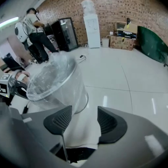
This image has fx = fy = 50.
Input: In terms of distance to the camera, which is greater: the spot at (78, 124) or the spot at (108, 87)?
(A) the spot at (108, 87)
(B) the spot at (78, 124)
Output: A
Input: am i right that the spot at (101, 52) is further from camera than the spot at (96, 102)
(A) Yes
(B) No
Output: A
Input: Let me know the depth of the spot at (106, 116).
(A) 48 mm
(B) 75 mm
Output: B
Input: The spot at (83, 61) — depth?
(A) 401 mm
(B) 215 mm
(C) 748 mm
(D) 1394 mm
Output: C
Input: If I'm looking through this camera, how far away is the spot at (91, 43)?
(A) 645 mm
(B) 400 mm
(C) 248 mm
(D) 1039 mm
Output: D
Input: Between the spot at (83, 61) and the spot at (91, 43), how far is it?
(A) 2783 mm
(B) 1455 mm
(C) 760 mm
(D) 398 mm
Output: C
